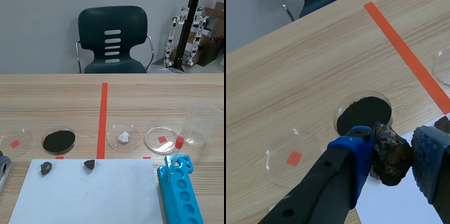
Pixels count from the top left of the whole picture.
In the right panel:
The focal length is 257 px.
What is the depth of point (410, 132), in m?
0.345
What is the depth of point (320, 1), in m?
1.121
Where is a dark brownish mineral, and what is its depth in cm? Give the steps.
Pixel: (391, 158)
Endpoints: (373, 153), (413, 155)
Apparent size = √((413 - 373)² + (155 - 153)²) = 40 px
Real size ≈ 2.2 cm
Distance = focal length × real size / apparent size = 257 × 2.2 / 40 = 14.1 cm
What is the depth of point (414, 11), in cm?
47.1
